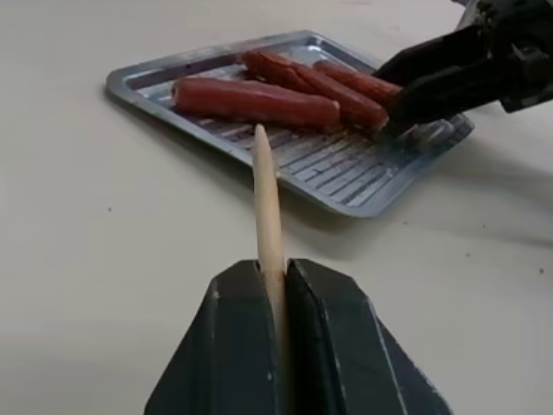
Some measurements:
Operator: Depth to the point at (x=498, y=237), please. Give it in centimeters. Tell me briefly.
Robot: It's about 31.4 centimetres away.
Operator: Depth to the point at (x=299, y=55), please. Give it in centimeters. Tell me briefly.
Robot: It's about 43.4 centimetres away.
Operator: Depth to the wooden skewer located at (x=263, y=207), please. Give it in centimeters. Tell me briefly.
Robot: It's about 11.1 centimetres away.
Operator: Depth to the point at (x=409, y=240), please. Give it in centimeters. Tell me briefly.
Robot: It's about 27.3 centimetres away.
